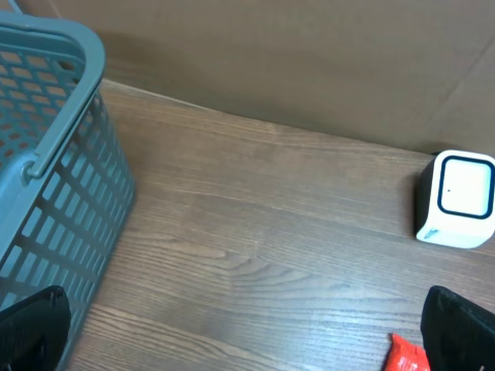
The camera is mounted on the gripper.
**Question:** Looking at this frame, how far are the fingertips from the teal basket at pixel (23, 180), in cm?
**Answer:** 26.4 centimeters

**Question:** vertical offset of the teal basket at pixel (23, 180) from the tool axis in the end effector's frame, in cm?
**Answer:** 4.7 centimeters down

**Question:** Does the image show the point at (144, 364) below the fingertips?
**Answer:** yes

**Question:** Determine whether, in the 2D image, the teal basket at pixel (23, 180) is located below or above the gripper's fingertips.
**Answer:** above

